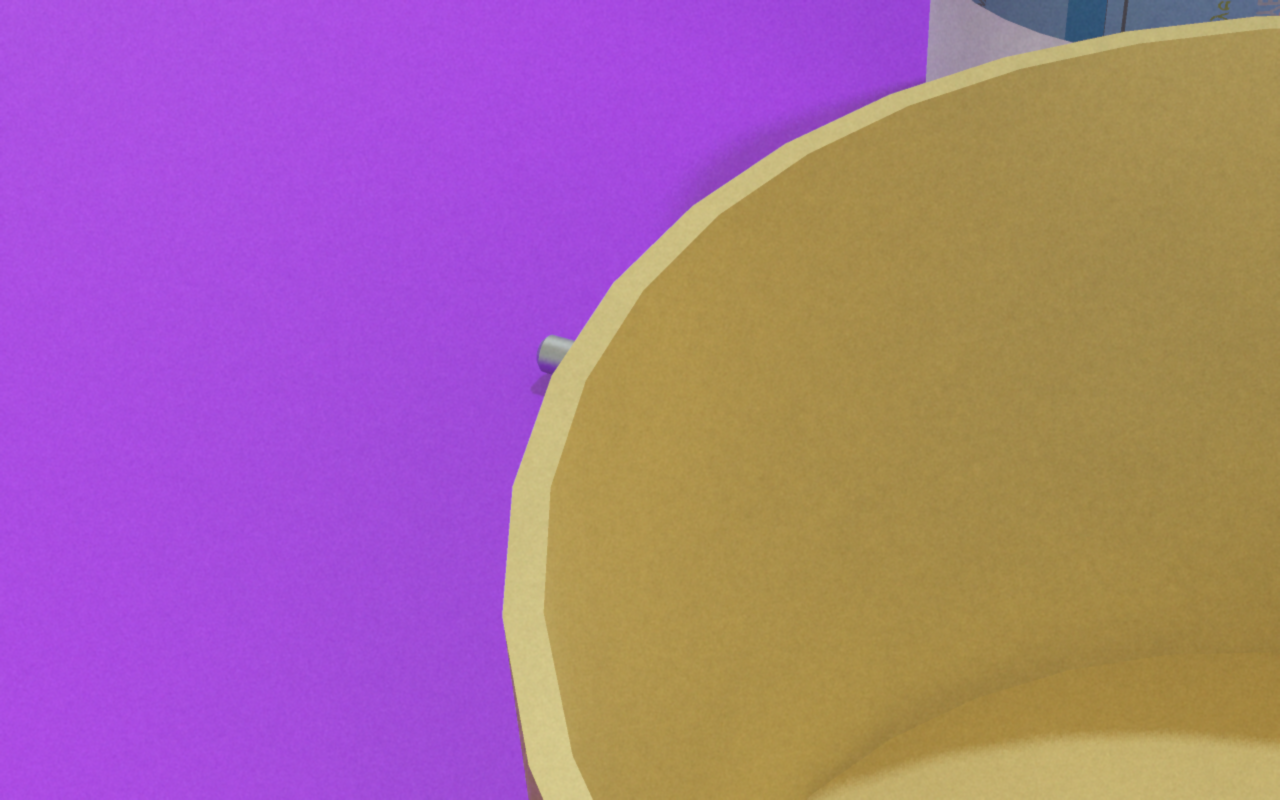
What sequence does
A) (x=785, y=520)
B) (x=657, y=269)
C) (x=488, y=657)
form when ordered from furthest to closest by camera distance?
(x=488, y=657) > (x=785, y=520) > (x=657, y=269)

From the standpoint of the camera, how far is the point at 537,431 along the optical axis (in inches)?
6.34

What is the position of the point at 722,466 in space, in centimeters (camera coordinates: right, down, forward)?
(0.8, 0.7, 20.3)

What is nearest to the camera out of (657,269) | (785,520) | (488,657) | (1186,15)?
(657,269)

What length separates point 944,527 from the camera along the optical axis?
0.786ft

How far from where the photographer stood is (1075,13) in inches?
12.91

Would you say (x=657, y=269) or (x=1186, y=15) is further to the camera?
(x=1186, y=15)

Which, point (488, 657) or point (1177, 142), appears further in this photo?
point (488, 657)

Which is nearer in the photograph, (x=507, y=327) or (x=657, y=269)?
(x=657, y=269)

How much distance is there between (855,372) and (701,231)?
3.8cm

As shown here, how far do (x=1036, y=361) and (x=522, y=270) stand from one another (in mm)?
142

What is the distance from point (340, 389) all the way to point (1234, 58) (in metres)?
0.164

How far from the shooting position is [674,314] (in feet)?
0.603

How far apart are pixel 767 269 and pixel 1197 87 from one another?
0.056 m

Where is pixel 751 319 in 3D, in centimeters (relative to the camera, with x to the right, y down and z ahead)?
(1.1, -0.8, 19.8)

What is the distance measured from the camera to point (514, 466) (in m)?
0.310

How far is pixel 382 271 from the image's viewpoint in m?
0.356

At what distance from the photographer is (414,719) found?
0.875 ft

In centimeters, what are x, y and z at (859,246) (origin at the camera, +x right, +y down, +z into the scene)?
(2.3, -1.6, 20.7)

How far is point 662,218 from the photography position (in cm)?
36.7

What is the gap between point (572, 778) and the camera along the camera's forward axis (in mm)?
131

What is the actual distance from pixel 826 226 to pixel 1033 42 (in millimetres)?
149

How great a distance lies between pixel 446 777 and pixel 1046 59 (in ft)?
0.393
